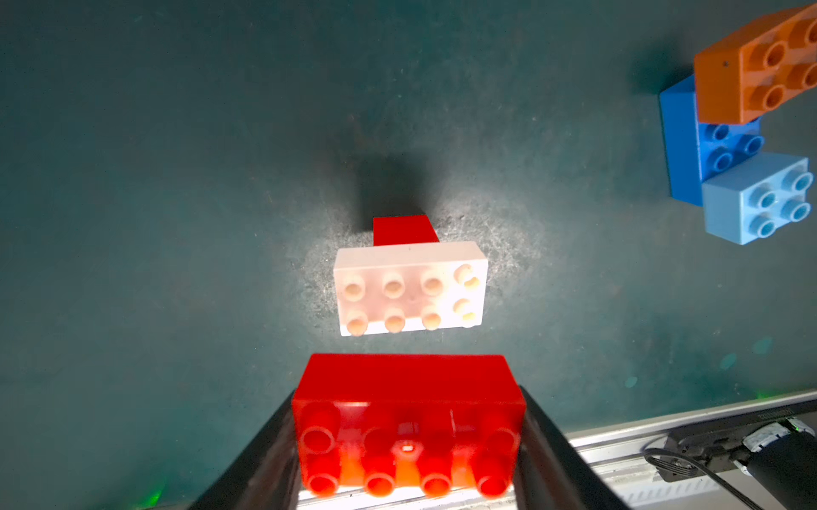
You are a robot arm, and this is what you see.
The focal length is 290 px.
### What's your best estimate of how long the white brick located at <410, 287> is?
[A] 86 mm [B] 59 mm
B

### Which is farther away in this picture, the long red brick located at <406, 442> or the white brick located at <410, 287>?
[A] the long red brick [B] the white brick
B

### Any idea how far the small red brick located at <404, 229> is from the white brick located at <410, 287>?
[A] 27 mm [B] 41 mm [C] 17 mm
B

